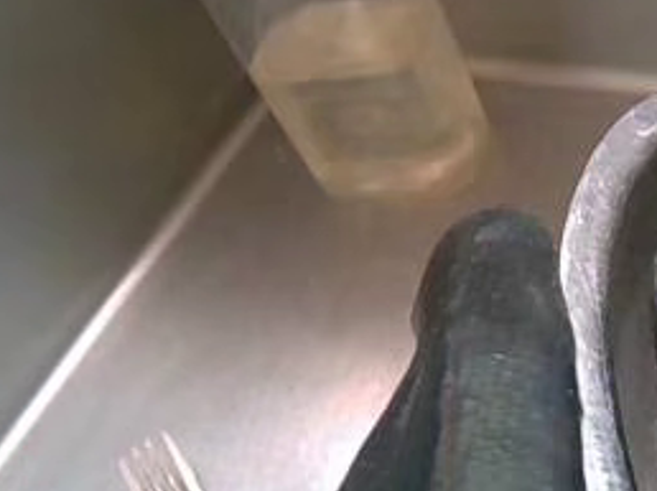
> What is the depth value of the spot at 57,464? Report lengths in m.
Somewhere near 0.406 m.
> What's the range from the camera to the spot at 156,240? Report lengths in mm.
That's 463 mm.
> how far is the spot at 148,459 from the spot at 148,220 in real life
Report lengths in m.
About 0.115 m apart.
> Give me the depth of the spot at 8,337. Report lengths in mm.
I'd say 412 mm.
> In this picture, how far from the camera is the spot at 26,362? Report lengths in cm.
Around 42.2 cm.
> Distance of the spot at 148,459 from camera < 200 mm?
no
